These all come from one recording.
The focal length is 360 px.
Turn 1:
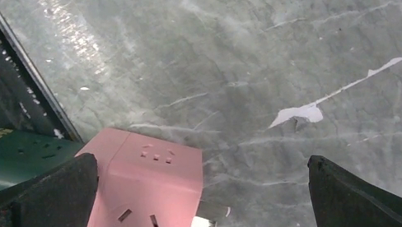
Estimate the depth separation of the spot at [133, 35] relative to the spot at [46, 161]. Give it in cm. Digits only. 2.7
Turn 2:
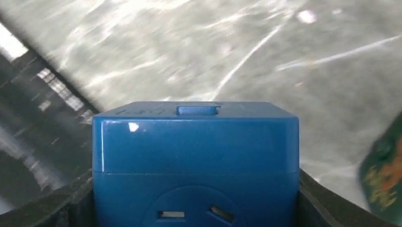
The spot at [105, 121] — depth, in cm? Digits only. 9.7
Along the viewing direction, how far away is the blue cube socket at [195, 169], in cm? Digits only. 9.6
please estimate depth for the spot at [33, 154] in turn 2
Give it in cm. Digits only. 26.1
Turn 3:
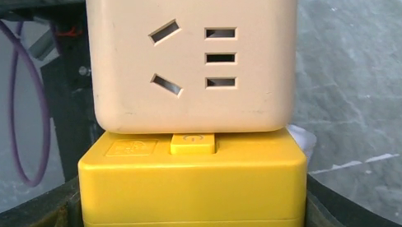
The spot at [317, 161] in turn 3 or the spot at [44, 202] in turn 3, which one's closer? spot at [44, 202] in turn 3
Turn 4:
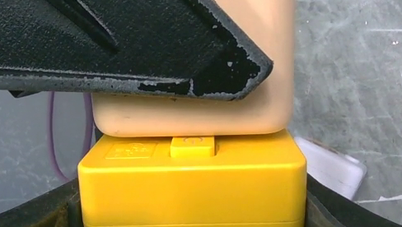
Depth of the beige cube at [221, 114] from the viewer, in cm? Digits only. 9.4
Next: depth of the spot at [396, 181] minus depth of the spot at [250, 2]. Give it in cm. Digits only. 19.1
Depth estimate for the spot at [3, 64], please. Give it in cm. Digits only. 8.6
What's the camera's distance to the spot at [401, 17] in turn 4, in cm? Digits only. 28.8
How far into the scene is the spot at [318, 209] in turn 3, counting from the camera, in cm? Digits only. 8.5
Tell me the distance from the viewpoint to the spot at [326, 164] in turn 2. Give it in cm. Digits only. 22.1
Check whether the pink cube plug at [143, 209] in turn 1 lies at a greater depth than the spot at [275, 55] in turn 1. No.
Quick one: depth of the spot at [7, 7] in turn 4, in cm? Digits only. 8.3
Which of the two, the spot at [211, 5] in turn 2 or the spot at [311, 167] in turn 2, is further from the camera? spot at [311, 167] in turn 2
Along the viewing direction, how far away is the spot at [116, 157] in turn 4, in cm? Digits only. 9.2
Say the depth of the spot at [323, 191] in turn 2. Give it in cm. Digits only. 9.9
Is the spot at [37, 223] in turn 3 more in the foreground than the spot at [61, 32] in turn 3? Yes.
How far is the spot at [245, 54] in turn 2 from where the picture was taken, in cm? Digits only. 20.2
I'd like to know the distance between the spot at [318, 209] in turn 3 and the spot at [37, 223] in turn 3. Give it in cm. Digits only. 6.4
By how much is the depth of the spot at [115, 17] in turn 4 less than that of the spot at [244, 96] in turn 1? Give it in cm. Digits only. 13.0
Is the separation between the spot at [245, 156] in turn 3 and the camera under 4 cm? No.
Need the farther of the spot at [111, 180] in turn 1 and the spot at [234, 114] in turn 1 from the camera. spot at [234, 114] in turn 1
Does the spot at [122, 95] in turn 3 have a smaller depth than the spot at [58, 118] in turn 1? Yes.
